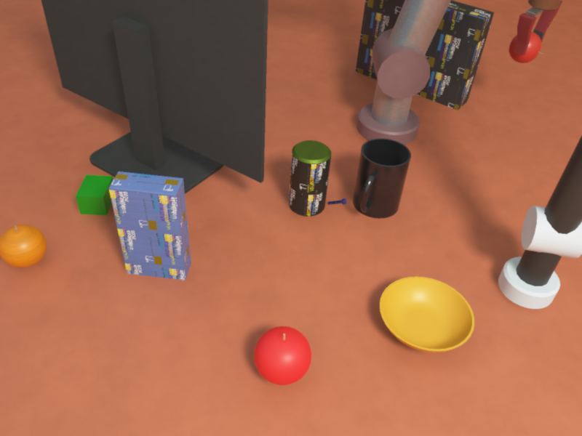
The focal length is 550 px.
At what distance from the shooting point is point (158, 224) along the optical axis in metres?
0.765

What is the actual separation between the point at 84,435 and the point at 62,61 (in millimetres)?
726

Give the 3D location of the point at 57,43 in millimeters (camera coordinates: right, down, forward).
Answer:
(-445, -333, 1039)

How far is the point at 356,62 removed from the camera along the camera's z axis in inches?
54.30

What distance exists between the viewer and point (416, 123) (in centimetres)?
115.3

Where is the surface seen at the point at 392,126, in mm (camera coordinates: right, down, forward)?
(212, -192, 1141)

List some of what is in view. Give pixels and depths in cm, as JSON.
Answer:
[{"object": "can", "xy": [309, 177], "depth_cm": 90.2}, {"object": "mug", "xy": [380, 177], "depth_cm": 91.2}, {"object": "monitor", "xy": [169, 81], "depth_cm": 90.5}, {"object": "bowl", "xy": [426, 314], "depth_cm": 80.7}]

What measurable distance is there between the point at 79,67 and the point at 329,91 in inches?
22.25

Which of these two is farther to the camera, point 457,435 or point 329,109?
point 329,109

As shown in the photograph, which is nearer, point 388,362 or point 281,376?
point 281,376

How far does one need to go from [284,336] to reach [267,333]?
29 mm

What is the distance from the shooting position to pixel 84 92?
1.074 meters

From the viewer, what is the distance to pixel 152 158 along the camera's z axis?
100.9 cm

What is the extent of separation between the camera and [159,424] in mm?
662

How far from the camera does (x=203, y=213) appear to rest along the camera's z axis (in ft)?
3.137

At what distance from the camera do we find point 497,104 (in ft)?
4.289

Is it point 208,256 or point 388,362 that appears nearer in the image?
point 388,362

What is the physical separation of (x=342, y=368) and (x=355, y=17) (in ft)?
4.114
